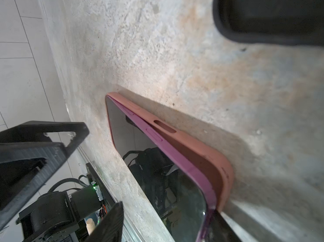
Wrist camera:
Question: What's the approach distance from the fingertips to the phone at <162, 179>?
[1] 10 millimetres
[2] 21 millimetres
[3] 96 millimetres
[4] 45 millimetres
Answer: 2

